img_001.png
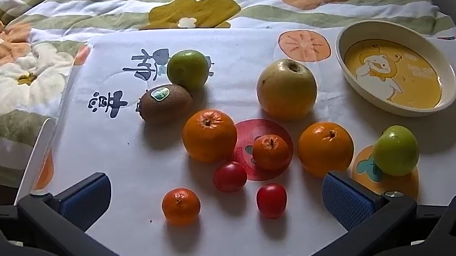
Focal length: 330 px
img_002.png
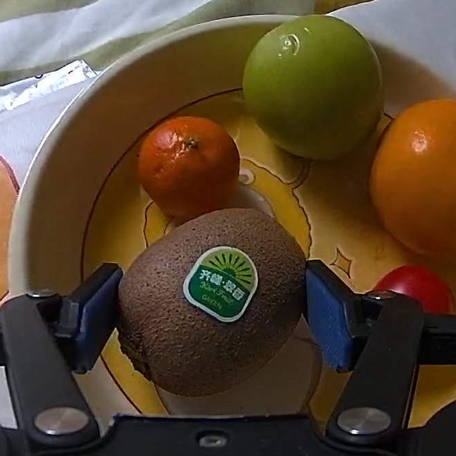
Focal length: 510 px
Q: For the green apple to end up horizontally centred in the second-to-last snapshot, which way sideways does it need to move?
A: Left
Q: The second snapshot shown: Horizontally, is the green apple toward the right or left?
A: Right
